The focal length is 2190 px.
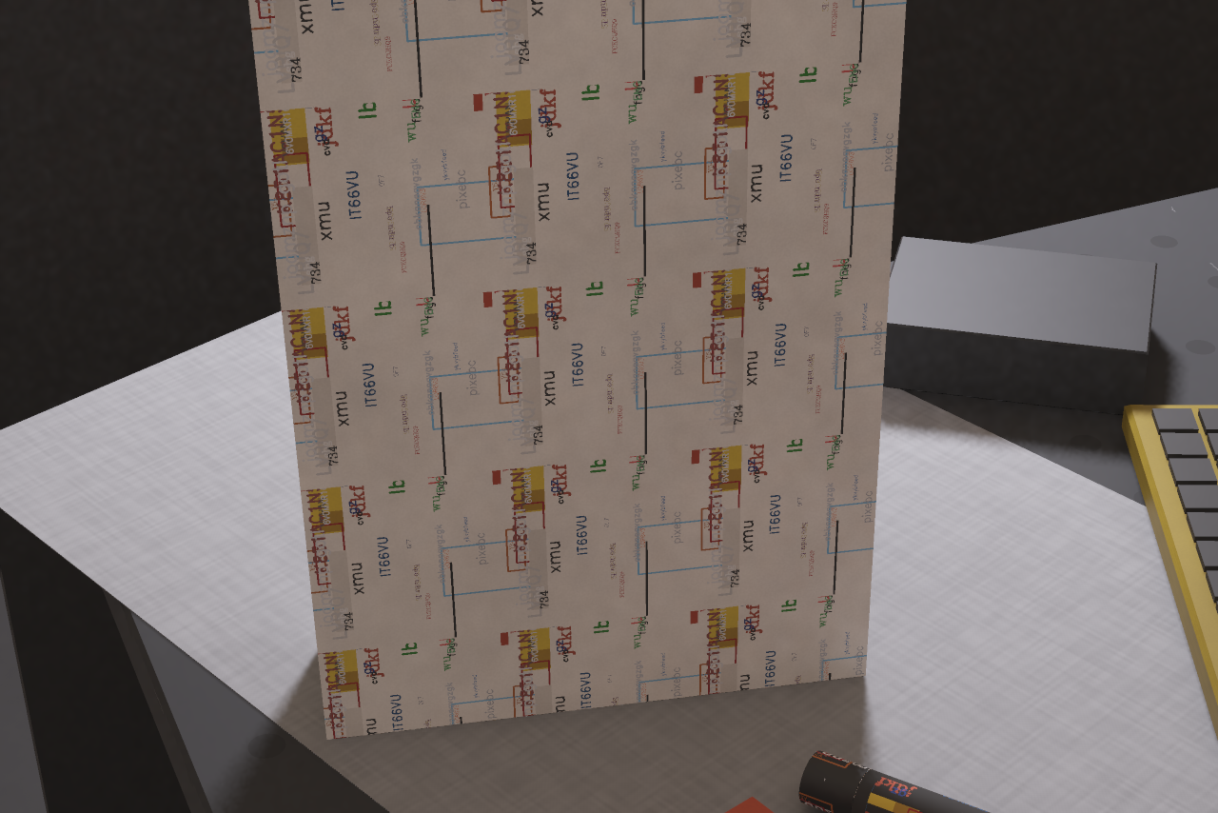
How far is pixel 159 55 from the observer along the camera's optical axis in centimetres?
119.7

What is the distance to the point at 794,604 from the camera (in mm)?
765

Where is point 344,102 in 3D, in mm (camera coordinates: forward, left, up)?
(640, 77, 89)

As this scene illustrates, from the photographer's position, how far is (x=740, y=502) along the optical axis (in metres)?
0.74

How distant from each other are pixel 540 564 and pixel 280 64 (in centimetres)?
19.8

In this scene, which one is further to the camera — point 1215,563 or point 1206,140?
point 1206,140

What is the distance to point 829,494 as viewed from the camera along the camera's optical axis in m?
0.74

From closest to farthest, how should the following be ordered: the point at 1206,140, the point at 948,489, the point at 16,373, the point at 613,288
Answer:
the point at 613,288
the point at 948,489
the point at 16,373
the point at 1206,140

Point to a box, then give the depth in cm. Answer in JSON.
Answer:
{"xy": [1019, 325], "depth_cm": 93.8}

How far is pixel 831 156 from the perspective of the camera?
0.68 metres

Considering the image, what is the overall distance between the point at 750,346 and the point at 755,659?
0.421 feet

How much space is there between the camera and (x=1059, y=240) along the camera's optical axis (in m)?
1.07

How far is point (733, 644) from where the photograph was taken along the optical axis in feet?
2.52

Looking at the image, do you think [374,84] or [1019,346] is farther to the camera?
[1019,346]

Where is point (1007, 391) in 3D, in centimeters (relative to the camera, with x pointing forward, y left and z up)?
(94.3, -17.1, 0.6)

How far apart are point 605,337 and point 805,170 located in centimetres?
8.2

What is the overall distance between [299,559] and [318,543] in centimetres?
13.9

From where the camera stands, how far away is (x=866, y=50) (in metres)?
0.66
